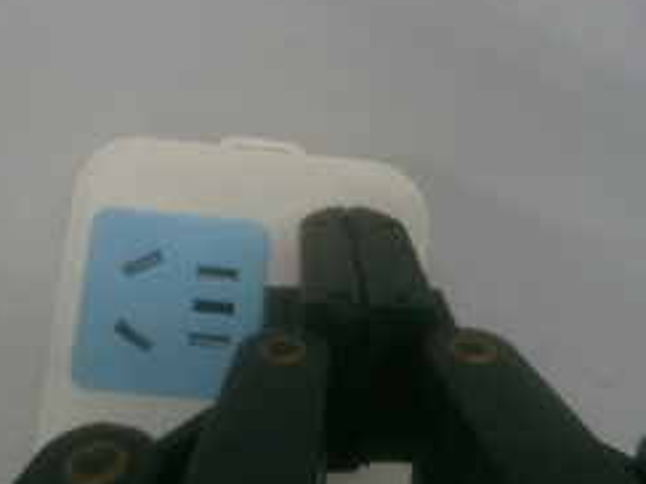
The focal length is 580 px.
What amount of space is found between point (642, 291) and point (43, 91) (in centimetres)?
15.9

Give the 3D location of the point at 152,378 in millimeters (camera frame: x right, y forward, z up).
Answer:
(-32, 107, -25)

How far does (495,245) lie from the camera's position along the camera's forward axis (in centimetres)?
14.8

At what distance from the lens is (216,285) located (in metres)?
0.110

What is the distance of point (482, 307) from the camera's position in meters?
0.146

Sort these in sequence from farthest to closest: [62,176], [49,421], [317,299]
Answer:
[62,176] → [49,421] → [317,299]

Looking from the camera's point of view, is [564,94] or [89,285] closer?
[89,285]

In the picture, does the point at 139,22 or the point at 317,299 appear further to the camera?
the point at 139,22

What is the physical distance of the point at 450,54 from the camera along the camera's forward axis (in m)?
0.152

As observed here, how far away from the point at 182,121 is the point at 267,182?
4.2 centimetres

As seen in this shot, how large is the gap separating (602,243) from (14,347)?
5.79 inches

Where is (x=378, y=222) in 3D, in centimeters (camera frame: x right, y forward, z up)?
(1.0, 10.3, 0.4)

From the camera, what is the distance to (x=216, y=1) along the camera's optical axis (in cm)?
14.7

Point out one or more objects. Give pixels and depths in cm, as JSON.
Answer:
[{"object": "white power strip", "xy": [128, 219], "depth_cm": 11.0}, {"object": "blue socket panel", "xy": [168, 301], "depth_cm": 10.9}]

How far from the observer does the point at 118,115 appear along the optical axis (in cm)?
14.0

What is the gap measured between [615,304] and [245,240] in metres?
0.098

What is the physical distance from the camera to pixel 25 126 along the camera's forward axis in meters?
0.138

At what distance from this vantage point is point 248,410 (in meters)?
0.062
